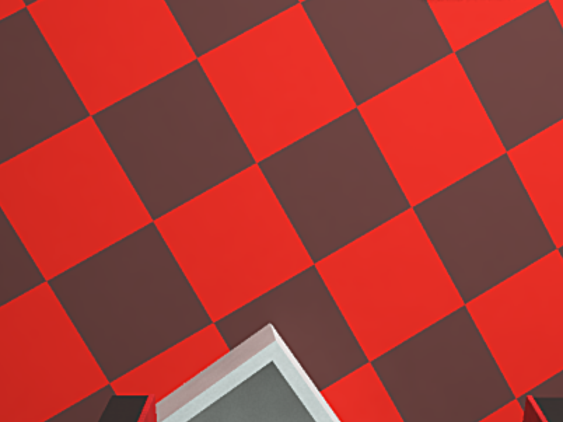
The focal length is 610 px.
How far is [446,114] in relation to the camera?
0.787 feet

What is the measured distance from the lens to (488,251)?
240 mm

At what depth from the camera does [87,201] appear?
22.9 centimetres

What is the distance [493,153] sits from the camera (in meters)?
0.241

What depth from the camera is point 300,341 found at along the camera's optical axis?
0.234 meters

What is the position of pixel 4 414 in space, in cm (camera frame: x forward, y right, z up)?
(22.5, -10.2, -7.6)

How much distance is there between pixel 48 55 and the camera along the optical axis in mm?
229

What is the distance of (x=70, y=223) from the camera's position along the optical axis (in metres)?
0.228

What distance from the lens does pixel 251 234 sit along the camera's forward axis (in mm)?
233

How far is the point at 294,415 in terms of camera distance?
0.230m
